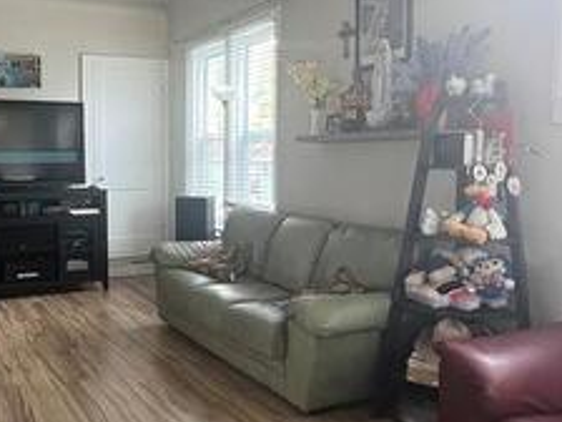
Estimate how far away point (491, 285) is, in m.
2.502
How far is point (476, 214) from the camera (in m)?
2.523
